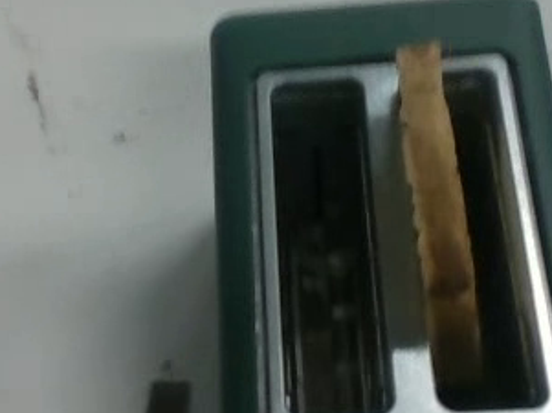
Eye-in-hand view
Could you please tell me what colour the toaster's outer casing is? Dark green
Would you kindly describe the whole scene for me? A dark green toaster with a silvery top panel and two long slots is seen from above on a pale surface. A slice of bread sticks up from the right slot, while no bread can be seen in the left one. A small dark object is partly visible at the bottom edge, to the left of the toaster.
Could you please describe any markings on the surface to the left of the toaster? It has a few small dark smudges and streaks scattered across it.
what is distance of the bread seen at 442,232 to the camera 331 mm
